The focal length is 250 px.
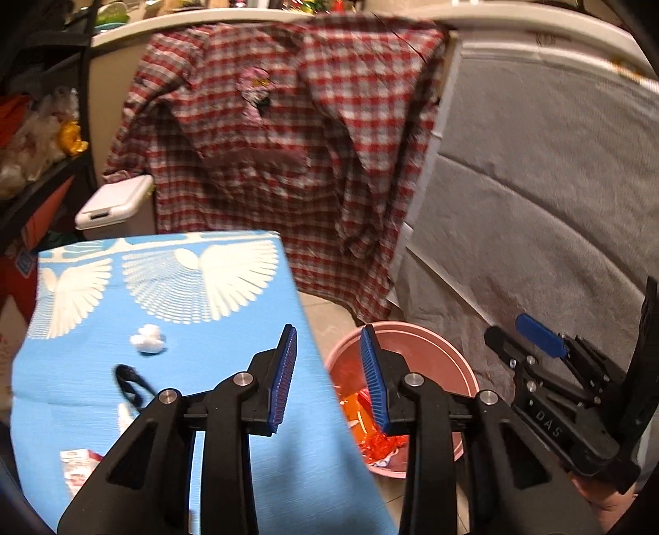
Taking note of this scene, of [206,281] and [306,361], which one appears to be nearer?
[306,361]

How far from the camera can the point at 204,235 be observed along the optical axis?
40.4cm

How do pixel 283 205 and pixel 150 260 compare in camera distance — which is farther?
pixel 283 205

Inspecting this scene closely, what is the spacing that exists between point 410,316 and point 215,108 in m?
0.67

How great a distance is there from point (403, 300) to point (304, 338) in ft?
0.93

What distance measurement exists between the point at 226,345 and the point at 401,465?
400mm

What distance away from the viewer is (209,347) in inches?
10.52

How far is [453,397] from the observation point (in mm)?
71

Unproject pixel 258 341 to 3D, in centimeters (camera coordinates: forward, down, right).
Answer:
(28.5, 8.7, -8.5)

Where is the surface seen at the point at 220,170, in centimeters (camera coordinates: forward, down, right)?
(59.7, -25.9, -29.2)

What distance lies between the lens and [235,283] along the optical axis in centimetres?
35.3

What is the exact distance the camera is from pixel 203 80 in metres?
0.45

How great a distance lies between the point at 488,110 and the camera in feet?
0.87

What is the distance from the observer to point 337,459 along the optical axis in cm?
18.7

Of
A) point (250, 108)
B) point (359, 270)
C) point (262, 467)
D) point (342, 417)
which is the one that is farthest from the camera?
point (359, 270)

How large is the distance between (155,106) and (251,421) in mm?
734

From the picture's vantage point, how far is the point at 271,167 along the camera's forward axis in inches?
22.41
